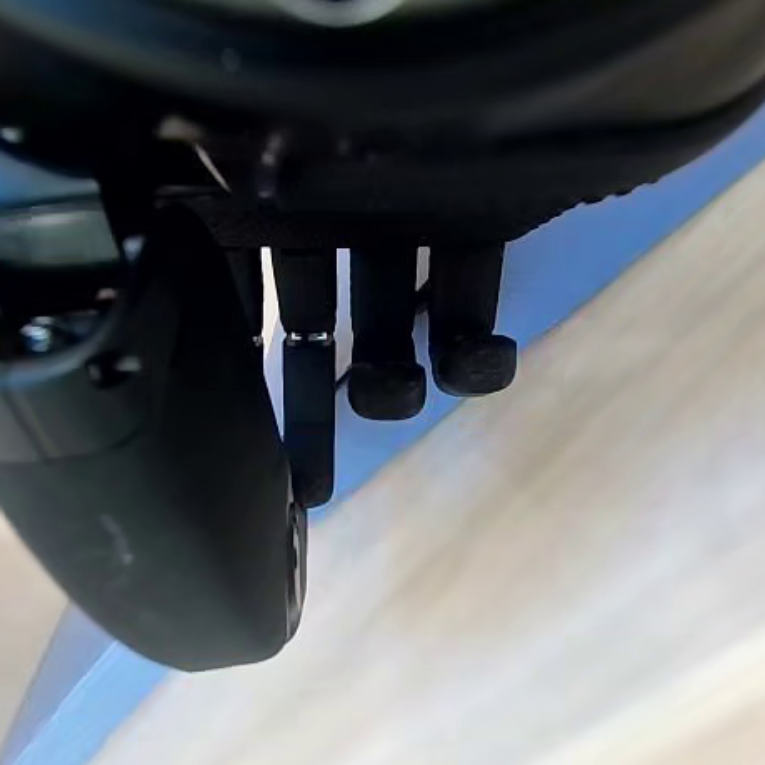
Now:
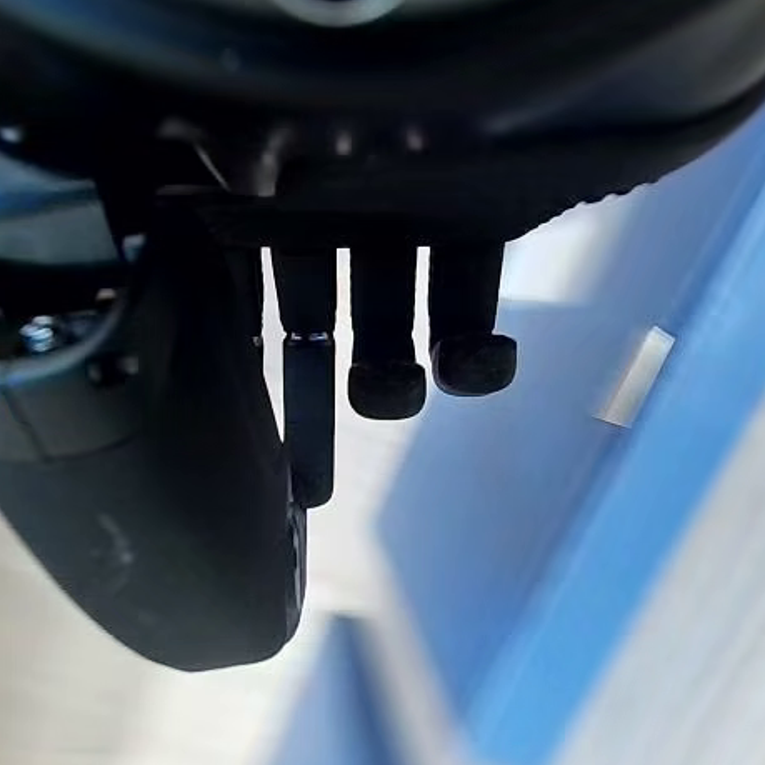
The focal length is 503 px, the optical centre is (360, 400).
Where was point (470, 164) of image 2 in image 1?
on the gripper
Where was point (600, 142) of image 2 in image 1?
on the gripper
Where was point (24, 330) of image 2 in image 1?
on the gripper
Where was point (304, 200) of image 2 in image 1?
on the gripper
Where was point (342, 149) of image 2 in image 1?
on the gripper
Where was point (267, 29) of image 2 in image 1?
on the gripper
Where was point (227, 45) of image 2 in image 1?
on the gripper
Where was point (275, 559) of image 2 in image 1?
on the gripper
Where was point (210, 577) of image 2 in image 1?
on the gripper
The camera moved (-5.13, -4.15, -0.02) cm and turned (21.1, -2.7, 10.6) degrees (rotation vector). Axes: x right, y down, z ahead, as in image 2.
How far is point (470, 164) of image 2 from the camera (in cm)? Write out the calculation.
Same point in image 1: it moves with the camera, so can't triangulate
Depth ≈ 6.2 cm
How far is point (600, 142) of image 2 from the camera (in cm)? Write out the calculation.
Same point in image 1: it moves with the camera, so can't triangulate
Depth ≈ 6.1 cm
